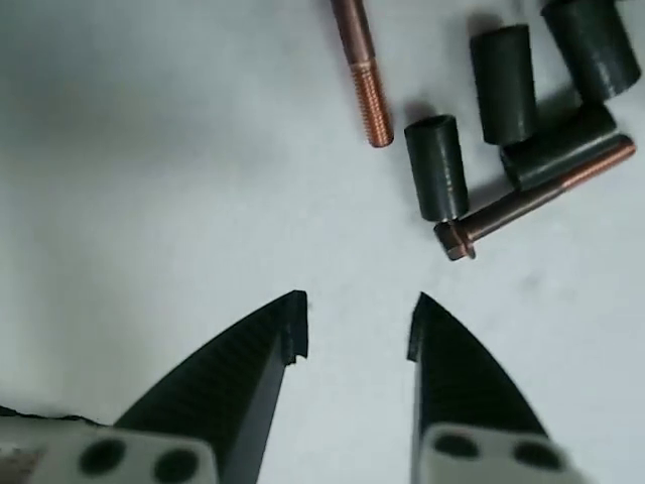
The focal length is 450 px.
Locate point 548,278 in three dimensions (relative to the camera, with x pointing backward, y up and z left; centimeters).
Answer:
(-19.0, -1.5, -9.0)

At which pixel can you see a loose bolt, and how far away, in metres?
(362, 71), 0.149 metres

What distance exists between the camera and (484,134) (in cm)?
15.8

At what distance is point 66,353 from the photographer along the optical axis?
209 mm

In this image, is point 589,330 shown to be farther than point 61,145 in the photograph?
Yes

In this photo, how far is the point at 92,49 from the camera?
0.154 m

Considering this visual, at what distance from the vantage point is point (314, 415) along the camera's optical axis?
223 mm

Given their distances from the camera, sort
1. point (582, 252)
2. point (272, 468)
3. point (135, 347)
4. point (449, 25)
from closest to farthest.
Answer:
point (449, 25) → point (582, 252) → point (135, 347) → point (272, 468)

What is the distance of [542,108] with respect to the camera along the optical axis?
160 mm

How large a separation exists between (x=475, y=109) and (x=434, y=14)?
0.034 meters

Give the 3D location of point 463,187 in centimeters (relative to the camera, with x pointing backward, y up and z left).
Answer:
(-16.1, 2.0, -4.7)

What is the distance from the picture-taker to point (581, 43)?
0.141 m

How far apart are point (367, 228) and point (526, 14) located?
90 millimetres

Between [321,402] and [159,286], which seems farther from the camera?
[321,402]

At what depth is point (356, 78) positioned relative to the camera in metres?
0.151

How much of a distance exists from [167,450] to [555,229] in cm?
16.1

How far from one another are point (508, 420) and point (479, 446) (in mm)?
11

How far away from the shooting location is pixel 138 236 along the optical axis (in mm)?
184
